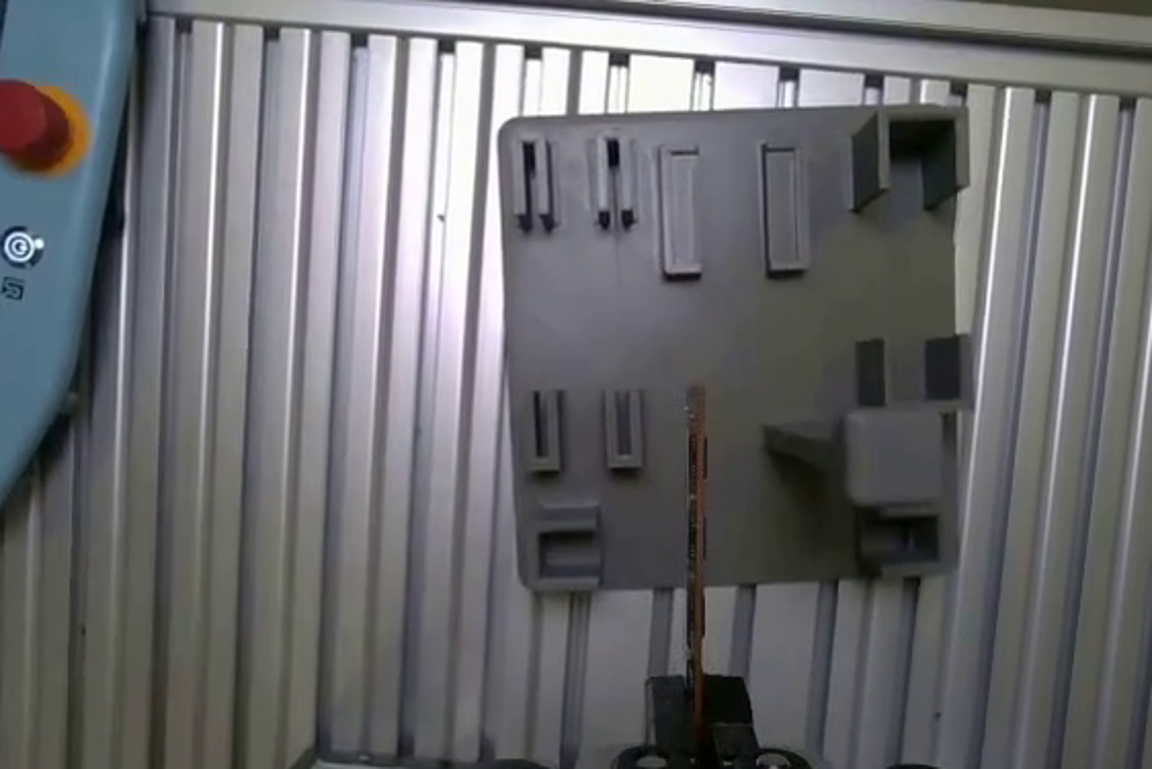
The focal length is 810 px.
Q: The plate at x=728, y=224 width (cm)? Tell me briefly.
A: The plate at x=728, y=224 has a width of 20.2 centimeters.
Q: Checking: how far is the plate at x=728, y=224 from my camera right now (cm)? Tell me briefly.
A: Looking through the camera, the plate at x=728, y=224 is about 36.5 centimeters away.
Q: camera to the pendant at x=33, y=261 distance pls
Give it in cm. Tell me briefly.
A: From the viewpoint of this photo, the pendant at x=33, y=261 is 33.7 centimeters away.
